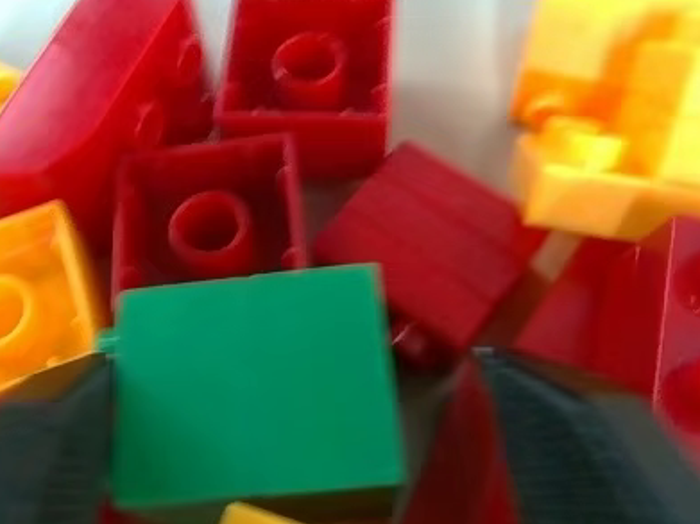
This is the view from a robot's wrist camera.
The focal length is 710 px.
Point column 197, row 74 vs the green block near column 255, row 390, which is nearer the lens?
the green block near column 255, row 390
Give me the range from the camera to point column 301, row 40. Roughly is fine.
about 12 cm
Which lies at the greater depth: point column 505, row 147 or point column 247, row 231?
point column 505, row 147
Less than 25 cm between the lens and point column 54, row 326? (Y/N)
Y
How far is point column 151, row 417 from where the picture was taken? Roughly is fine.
about 9 cm
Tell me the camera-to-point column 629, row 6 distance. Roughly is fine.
about 12 cm
